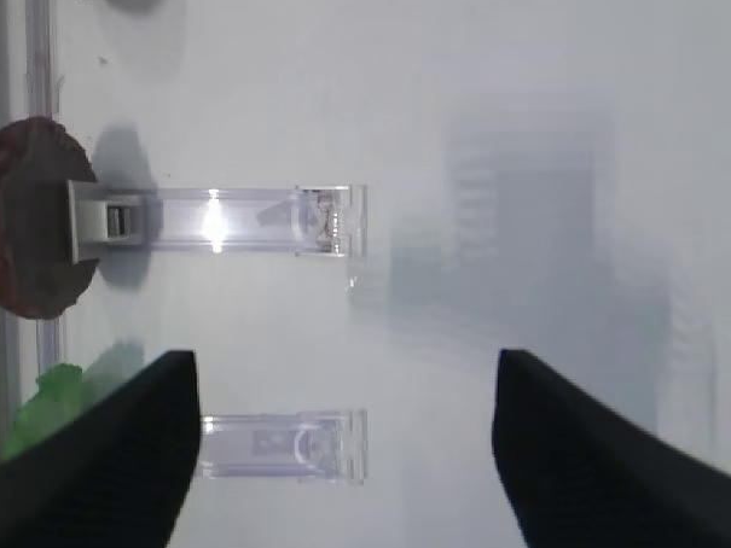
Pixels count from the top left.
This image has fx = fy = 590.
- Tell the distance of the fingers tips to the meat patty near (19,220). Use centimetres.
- Approximately 18.0cm.
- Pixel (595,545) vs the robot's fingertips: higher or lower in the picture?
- Lower.
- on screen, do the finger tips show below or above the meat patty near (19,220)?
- Below.
